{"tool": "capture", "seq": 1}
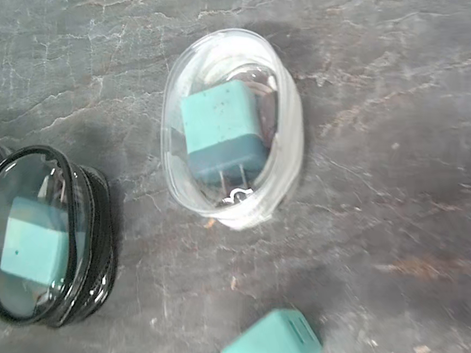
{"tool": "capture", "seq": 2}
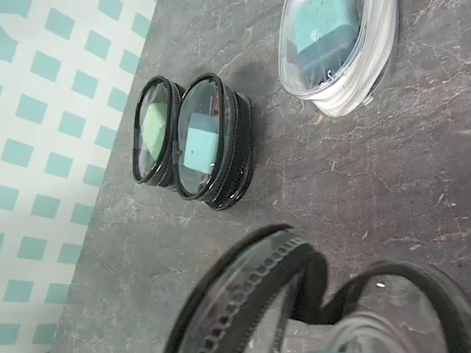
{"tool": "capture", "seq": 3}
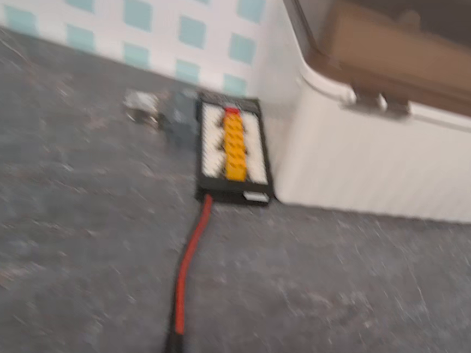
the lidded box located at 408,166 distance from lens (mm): 316
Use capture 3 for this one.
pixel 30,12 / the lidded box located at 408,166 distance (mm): 449
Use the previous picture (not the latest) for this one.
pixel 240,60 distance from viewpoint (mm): 375
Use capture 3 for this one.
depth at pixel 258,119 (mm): 424
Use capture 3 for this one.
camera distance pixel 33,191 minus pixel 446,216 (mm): -51
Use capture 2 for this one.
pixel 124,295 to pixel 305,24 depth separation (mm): 181
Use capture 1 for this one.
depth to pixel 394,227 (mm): 185
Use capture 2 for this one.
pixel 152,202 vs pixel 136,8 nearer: pixel 152,202
